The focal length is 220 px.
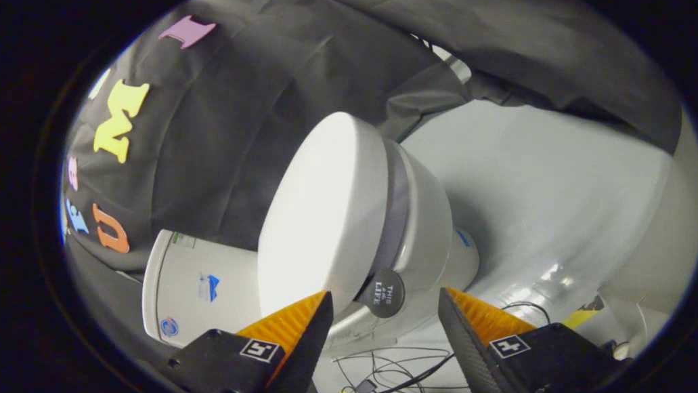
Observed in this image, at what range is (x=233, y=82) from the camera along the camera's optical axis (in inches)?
26.77

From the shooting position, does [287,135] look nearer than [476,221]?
No

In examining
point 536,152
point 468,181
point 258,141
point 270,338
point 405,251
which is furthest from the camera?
point 258,141

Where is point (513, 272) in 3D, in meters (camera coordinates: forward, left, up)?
(0.379, -0.384, -0.207)

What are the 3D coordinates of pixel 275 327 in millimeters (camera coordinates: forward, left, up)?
(93, 44, -79)

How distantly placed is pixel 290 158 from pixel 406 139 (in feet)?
1.806

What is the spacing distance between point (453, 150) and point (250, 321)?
2.774 feet

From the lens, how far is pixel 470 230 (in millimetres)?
525

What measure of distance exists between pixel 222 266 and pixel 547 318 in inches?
31.85

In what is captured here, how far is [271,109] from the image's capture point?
840 mm

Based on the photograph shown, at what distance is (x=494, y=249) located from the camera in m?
0.446

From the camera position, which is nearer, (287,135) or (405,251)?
(405,251)

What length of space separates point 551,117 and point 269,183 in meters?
1.198

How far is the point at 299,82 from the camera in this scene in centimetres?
81.0

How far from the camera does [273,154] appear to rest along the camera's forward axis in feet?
3.161

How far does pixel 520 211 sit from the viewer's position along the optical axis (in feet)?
1.391

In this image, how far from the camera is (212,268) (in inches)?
17.80

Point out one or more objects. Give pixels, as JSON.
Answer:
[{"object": "toilet", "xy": [421, 230]}, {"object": "tank", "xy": [194, 288]}]
